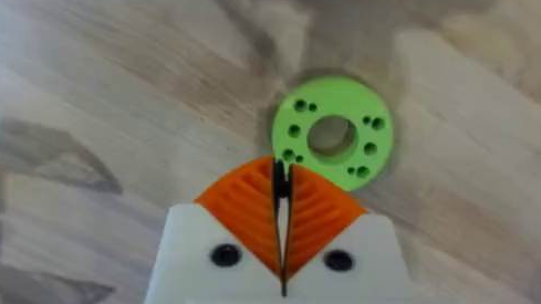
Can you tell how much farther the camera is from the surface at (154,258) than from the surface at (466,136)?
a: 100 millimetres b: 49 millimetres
b
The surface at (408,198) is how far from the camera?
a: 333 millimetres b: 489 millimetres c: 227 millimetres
a
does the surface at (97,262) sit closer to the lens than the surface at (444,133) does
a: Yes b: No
b
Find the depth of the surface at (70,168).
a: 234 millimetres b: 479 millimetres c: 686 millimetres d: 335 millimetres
d
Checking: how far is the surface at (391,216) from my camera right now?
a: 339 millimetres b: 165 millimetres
a
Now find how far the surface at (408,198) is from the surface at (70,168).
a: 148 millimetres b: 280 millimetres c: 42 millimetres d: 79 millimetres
b
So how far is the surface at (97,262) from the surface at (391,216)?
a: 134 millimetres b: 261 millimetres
b
